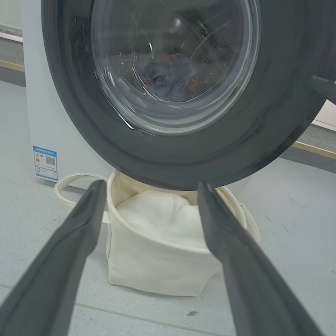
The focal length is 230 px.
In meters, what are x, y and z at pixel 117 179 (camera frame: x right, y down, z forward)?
(-0.116, 0.027, 0.521)

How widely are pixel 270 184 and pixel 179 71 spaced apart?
28.24 inches

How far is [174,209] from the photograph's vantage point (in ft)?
1.90

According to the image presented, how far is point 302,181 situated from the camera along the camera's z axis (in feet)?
3.68

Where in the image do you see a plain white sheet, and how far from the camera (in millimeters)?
[160, 217], 552 millimeters

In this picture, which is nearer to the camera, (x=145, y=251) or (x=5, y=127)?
(x=145, y=251)

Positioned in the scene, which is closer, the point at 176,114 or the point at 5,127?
the point at 176,114

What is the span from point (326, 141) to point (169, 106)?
1208mm

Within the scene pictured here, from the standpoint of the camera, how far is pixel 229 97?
469mm

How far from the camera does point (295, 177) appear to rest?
113.3 centimetres

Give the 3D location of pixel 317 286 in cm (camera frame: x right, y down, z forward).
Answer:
(43.0, 34.2, 65.6)

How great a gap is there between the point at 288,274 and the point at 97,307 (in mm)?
530

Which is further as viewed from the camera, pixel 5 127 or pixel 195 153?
pixel 5 127

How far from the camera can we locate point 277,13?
369 millimetres

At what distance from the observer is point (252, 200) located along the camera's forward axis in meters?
0.90

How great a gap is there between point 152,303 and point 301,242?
1.863ft

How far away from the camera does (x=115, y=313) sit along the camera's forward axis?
0.47 meters

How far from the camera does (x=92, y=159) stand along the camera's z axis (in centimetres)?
60.5
